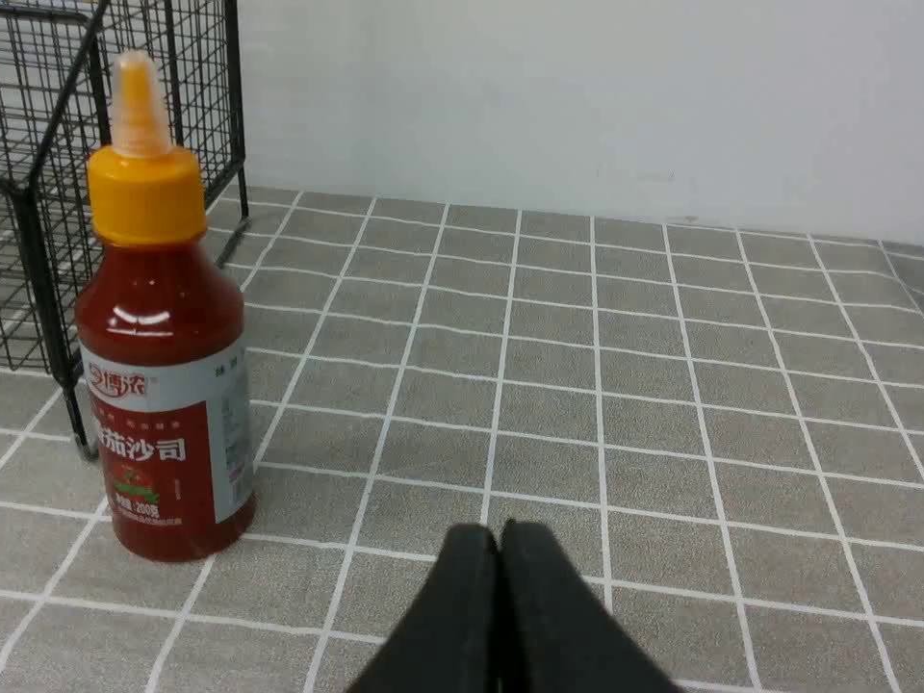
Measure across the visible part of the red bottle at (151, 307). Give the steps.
Actual size ≈ 4.9 cm
Edges: (76, 321), (239, 292)
Size in pixels = √((239 - 76)² + (321 - 292)²) = 166 px
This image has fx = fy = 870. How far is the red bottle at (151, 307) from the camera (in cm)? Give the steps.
Depth = focal length · actual size / size in pixels = 870 · 4.9 / 166 = 25.7 cm
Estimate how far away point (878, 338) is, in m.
0.486
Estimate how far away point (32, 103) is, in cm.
56.0
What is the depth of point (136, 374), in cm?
26.2
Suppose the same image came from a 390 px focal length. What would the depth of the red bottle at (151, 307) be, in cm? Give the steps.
Depth = focal length · actual size / size in pixels = 390 · 4.9 / 166 = 11.5 cm
